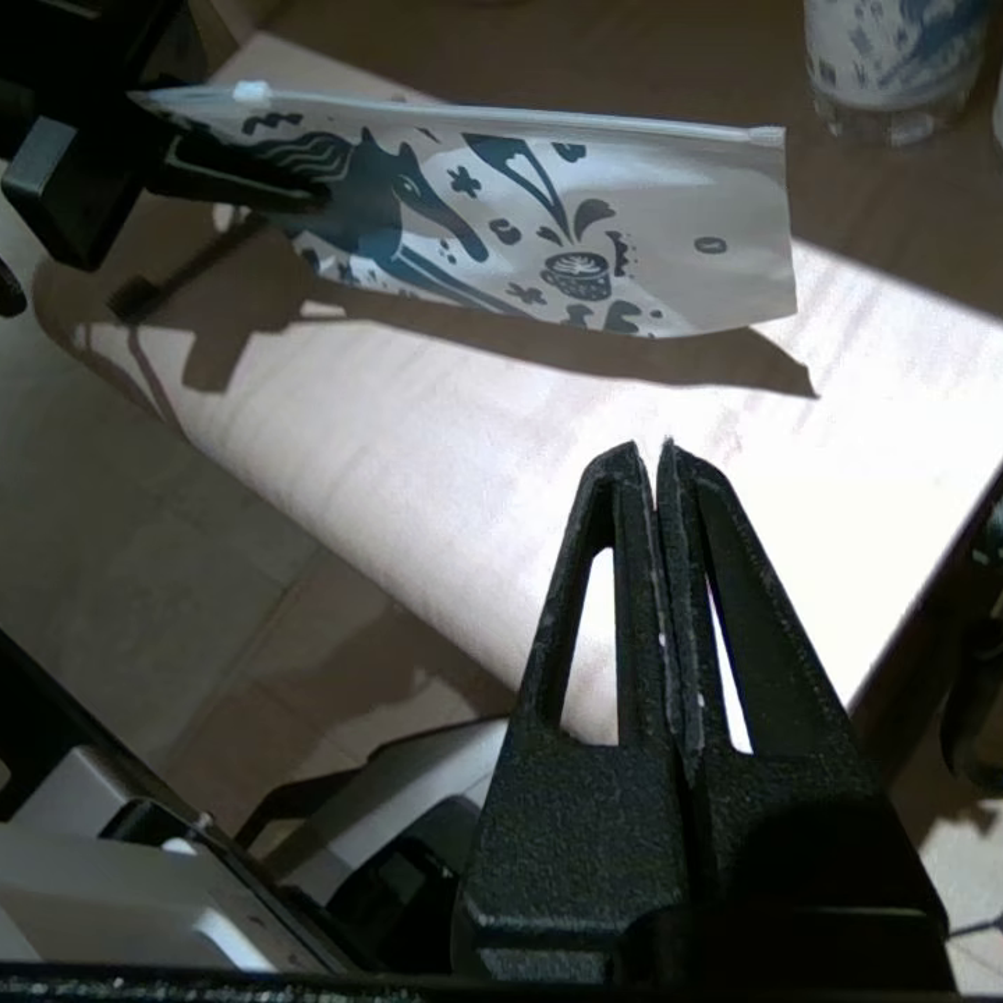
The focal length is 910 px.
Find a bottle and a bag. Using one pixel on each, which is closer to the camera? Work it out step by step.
Bottle: pixel (895, 50), depth: about 32.9 cm
Bag: pixel (585, 220), depth: about 27.2 cm
Depths: 27.2 < 32.9
Closer to the camera: bag
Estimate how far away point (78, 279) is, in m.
0.479
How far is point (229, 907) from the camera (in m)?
0.433
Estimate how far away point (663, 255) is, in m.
0.275
